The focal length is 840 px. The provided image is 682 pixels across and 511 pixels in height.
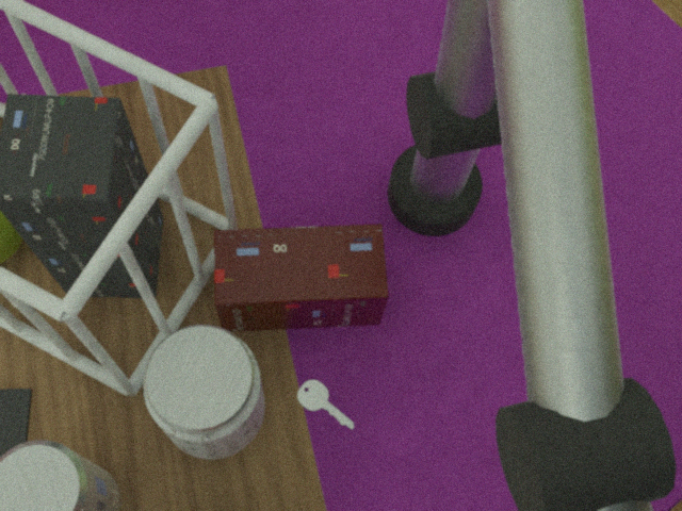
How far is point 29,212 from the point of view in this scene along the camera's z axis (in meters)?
0.554

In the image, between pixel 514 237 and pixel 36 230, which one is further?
pixel 36 230

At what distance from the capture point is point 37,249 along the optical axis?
24.24 inches

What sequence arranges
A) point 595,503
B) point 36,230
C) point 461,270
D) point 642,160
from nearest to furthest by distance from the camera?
point 595,503
point 36,230
point 461,270
point 642,160

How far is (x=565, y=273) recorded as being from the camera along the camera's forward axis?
0.407 metres

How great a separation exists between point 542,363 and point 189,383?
264 millimetres

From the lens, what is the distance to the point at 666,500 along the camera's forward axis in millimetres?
679

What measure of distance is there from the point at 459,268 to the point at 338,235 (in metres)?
0.134

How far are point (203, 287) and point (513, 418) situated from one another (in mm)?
368

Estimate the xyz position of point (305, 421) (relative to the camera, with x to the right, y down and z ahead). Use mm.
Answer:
(-29, 135, 688)

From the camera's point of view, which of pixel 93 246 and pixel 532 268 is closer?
pixel 532 268

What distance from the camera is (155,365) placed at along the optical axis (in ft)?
1.911

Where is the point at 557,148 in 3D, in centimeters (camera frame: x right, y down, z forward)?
(10.5, -5.2, 41.0)

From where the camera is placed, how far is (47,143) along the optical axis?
54.6 centimetres

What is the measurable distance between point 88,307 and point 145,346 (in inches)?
2.38

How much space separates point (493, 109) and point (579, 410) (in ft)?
0.867

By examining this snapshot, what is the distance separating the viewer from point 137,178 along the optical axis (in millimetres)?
628

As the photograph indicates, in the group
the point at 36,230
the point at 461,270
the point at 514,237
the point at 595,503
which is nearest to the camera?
the point at 595,503

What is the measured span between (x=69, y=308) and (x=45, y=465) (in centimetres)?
12.8

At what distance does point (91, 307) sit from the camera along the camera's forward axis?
2.343ft

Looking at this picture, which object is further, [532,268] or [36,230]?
[36,230]

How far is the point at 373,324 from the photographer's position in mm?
717

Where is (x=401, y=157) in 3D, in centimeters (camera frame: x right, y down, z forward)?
(5.3, -8.7, 74.4)
